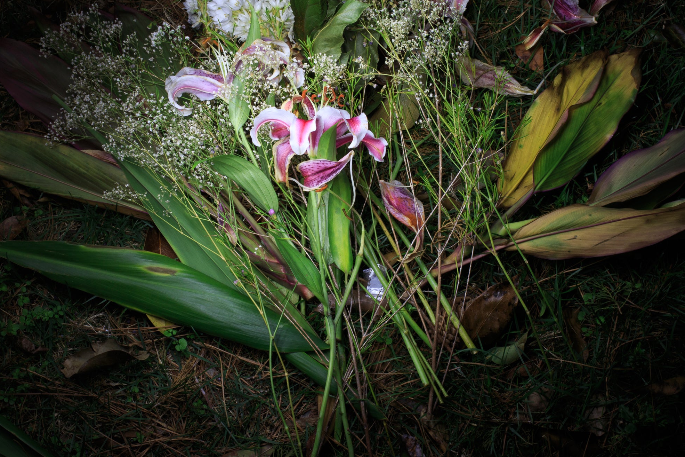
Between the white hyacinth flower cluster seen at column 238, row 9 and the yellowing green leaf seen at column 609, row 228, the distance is 40.1 centimeters.
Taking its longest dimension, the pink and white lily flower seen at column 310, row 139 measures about 11.6 centimeters.
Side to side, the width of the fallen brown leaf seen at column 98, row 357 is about 2.8 centimeters.
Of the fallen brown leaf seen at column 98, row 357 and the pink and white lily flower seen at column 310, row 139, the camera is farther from the fallen brown leaf.
